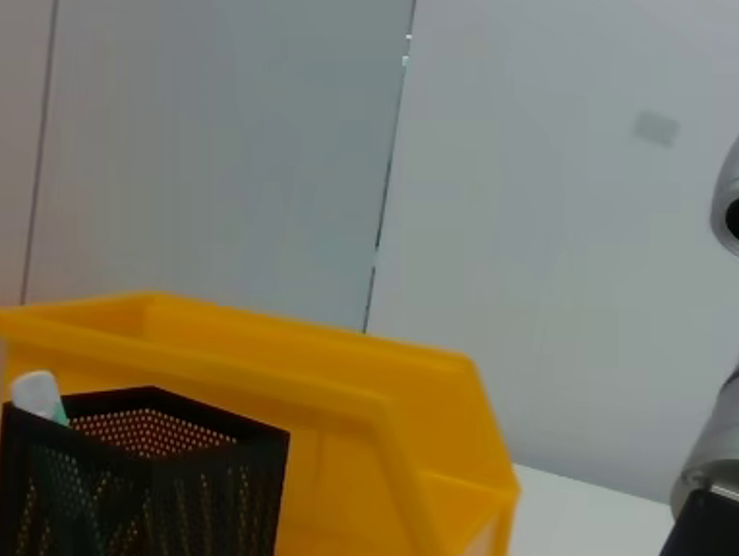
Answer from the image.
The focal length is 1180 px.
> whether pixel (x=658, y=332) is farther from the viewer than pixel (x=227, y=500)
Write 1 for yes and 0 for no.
1
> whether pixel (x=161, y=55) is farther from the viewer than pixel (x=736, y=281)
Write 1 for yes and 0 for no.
0
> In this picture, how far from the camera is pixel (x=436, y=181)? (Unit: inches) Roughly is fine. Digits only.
37
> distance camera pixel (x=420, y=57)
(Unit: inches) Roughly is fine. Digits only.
37
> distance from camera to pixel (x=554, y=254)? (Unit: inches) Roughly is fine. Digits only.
36
